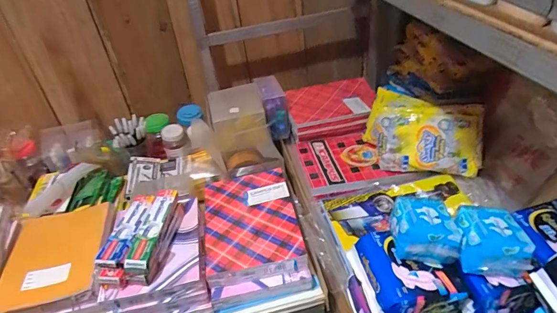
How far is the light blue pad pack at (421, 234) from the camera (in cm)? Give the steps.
Endpoints: (390, 231), (462, 231)
Real size: about 10.4 cm
Size in the image = 462 - 390 = 72 px
Focal length: about 370 px
Depth = focal length * real size / size in the image = 370 * 10.4 / 72 = 53.4 cm
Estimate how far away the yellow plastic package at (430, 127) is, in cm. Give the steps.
Endpoints: (365, 126), (482, 146)
Real size: about 26.9 cm
Size in the image = sqrt((482 - 365)^2 + (146 - 126)^2) = 119 px
Depth = focal length * real size / size in the image = 370 * 26.9 / 119 = 83.6 cm
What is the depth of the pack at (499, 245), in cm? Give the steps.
Endpoints: (460, 246), (535, 246)
Real size: about 10.4 cm
Size in the image = 535 - 460 = 75 px
Depth = focal length * real size / size in the image = 370 * 10.4 / 75 = 51.3 cm
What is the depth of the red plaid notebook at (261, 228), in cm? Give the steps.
Endpoints: (205, 234), (296, 213)
Real size: about 18.3 cm
Size in the image = sqrt((296 - 205)^2 + (234 - 213)^2) = 93 px
Depth = focal length * real size / size in the image = 370 * 18.3 / 93 = 72.8 cm
